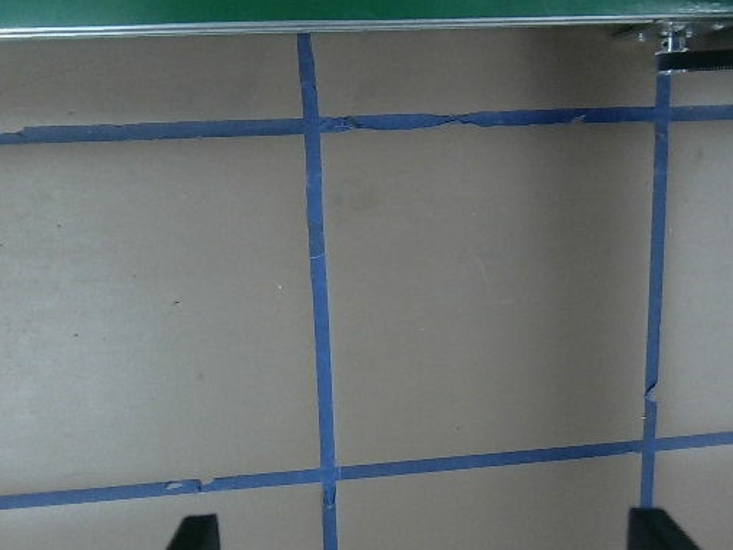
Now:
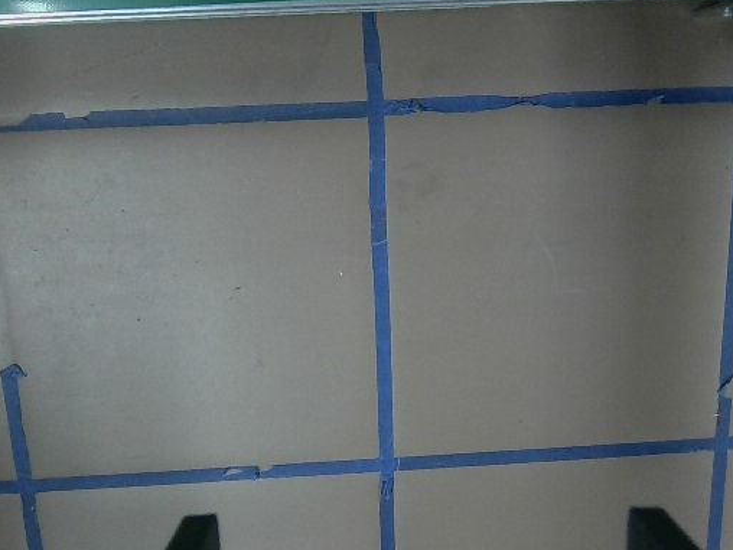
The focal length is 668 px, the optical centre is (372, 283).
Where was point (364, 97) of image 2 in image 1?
[300, 114]
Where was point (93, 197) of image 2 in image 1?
[28, 212]
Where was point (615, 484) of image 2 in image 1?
[549, 487]
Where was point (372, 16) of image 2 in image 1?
[306, 36]
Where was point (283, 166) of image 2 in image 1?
[221, 182]
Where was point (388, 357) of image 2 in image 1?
[328, 368]
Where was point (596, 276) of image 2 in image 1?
[527, 286]
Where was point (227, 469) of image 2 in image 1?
[168, 484]
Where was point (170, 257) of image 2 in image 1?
[108, 272]
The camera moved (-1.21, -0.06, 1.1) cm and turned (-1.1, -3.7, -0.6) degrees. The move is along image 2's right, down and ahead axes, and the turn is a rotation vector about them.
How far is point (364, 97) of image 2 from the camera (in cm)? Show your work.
Same point in image 1: (300, 114)
Lens distortion: small
Corrected for the turn = (300, 114) rotated by (1.1, 3.7, 0.6) degrees = (345, 101)
Disparity in x = 345 - 364 = -19 px
Pixels from centre = 345 - 372 = -27 px
Depth = (focal length * move right - pixels from centre * move ahead) / disparity = (668 * (-1.21) - (-27) * 1.1) / (-19) = (-808.28 - (-29.7)) / (-19) = -778.58 / (-19) = 41.0 cm
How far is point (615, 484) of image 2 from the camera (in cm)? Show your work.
Same point in image 1: (549, 487)
Lens distortion: small
Corrected for the turn = (549, 487) rotated by (1.1, 3.7, 0.6) degrees = (593, 479)
Disparity in x = 593 - 615 = -22 px
Pixels from centre = 593 - 372 = 221 px
Depth = (focal length * move right - pixels from centre * move ahead) / disparity = (668 * (-1.21) - 221 * 1.1) / (-22) = (-808.28 - 243.1) / (-22) = -1051.38 / (-22) = 47.8 cm
